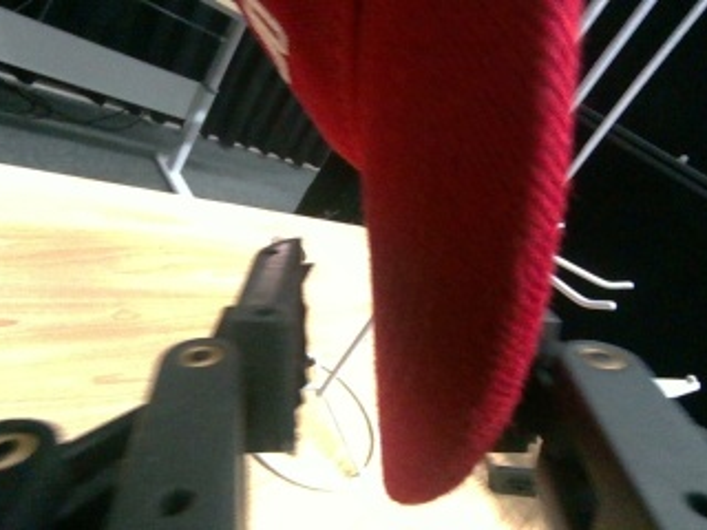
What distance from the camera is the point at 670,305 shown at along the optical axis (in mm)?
1138

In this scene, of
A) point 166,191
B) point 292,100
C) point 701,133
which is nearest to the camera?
point 701,133

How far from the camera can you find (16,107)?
1.629 m

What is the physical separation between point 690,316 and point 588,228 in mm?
294

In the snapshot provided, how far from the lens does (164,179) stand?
179.6 cm

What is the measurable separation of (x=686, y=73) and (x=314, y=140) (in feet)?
6.124

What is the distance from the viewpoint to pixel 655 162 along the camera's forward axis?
1.151 metres

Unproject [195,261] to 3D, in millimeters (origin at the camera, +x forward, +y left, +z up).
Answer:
(451, 151, 3)

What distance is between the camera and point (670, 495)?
52 mm

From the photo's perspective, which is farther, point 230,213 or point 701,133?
point 701,133

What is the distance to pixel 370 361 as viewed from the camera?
0.484 metres

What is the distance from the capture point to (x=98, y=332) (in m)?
0.321

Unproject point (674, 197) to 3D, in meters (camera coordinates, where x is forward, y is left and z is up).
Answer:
(1.133, -0.734, 0.154)

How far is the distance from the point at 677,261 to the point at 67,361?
1.247 meters

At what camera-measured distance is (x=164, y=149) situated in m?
1.998

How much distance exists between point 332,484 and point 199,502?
311 mm

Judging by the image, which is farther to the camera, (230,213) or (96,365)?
(230,213)

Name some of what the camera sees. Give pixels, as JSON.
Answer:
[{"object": "cap", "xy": [456, 221]}]
